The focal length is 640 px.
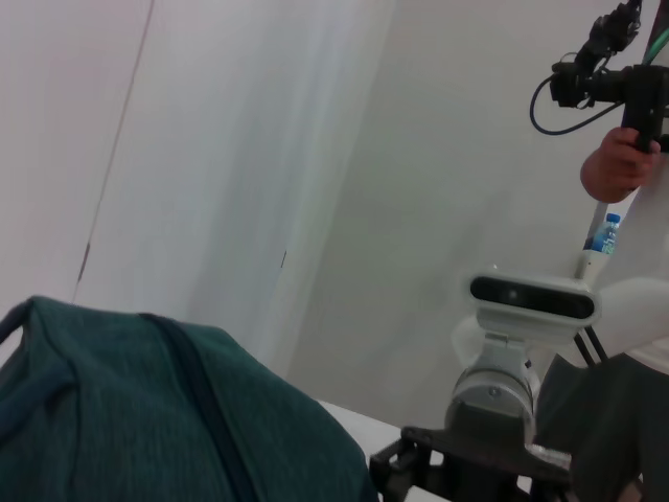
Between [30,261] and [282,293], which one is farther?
[282,293]

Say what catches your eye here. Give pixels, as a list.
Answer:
- bag [158,419]

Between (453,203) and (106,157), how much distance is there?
1.229 meters

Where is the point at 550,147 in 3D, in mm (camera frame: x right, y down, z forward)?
(609, -292, 1757)

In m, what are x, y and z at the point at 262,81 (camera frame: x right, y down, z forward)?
(-0.106, -0.284, 1.045)

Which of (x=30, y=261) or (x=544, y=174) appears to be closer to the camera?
(x=30, y=261)

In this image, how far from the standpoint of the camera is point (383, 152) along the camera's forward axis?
1.798 meters

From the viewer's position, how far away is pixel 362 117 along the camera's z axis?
1.782 m

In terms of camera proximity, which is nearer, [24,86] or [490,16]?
[24,86]

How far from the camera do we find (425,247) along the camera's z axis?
179.2 cm

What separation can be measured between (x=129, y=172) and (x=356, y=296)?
112.6 cm

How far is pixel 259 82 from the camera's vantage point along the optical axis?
40.65 inches

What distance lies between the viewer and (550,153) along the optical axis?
1.758m

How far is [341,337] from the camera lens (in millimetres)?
1821

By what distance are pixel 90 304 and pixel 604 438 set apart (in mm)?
715

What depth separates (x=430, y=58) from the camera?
69.83 inches

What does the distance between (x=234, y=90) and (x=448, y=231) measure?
0.976 m

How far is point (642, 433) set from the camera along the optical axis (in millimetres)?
878
